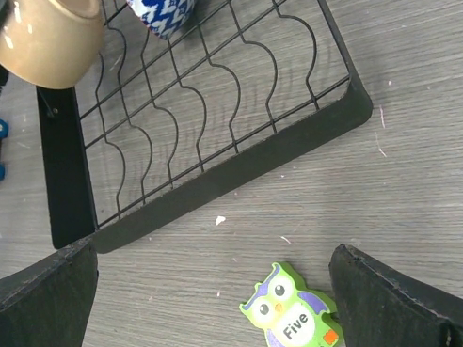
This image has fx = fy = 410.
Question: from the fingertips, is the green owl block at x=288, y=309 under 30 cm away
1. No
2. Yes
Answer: 2.

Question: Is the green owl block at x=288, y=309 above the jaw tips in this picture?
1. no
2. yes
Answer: 1.

